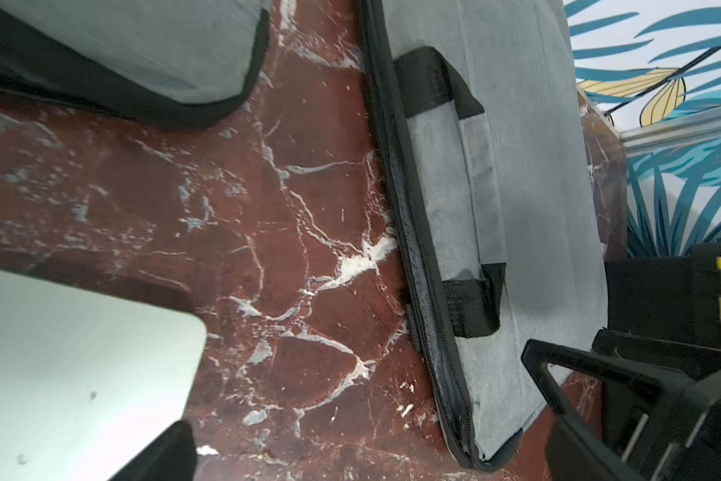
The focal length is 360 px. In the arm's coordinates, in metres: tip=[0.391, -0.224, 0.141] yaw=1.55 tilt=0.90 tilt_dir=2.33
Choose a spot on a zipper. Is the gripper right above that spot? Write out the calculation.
Zipper: pixel (419, 271)
Where the gripper would land: (215, 357)
Gap right in the image ≈ 0.122 m
Gap up in the image ≈ 0.042 m
Image right, in the arm's axes = (cos(yaw), sin(yaw)) = (cos(1.55), sin(1.55)) = (0.021, 1.000)
Image up, in the arm's axes = (-sin(yaw), cos(yaw)) = (-1.000, 0.021)
Move = gap right × image right + gap up × image up = 0.122 × (0.021, 1.000) + 0.042 × (-1.000, 0.021) = (-0.039, 0.123) m
Target = tip + move = (0.391, -0.224) + (-0.039, 0.123) = (0.352, -0.101) m
Length of the move = √((-0.039)² + 0.123²) = 0.129 m
Lined up (within 0.02 m)? 0.129 ≥ 0.02, so no
